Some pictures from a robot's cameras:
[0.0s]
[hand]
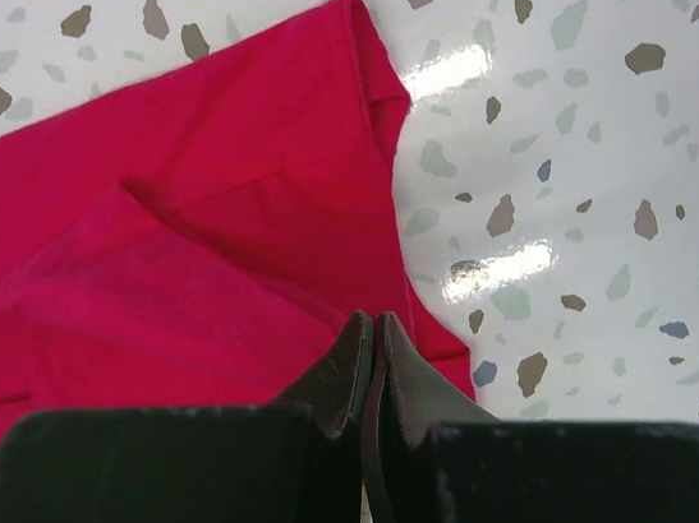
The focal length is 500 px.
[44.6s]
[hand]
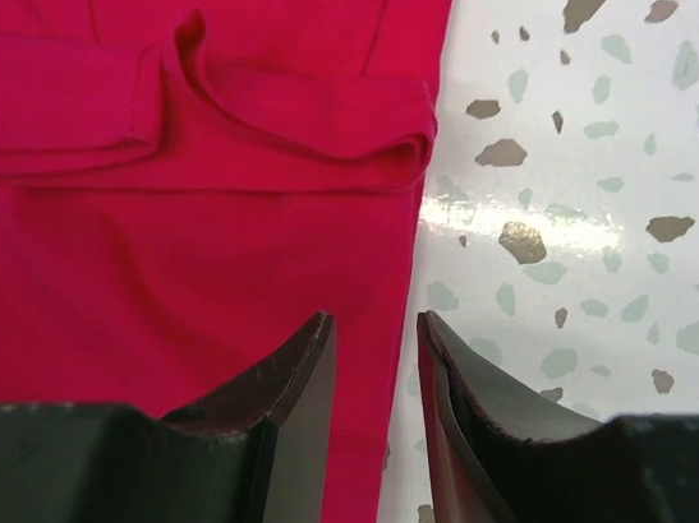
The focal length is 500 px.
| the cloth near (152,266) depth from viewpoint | 21.3cm |
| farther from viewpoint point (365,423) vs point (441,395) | point (365,423) |
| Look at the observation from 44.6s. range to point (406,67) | 20.2cm |
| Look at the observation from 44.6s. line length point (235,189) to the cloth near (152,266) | 4.9cm |
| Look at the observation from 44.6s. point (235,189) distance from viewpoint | 20.5cm |
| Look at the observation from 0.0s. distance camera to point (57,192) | 27.5cm |
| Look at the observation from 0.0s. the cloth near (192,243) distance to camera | 27.0cm |
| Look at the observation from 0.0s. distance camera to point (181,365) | 28.6cm |
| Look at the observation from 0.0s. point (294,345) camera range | 27.1cm |
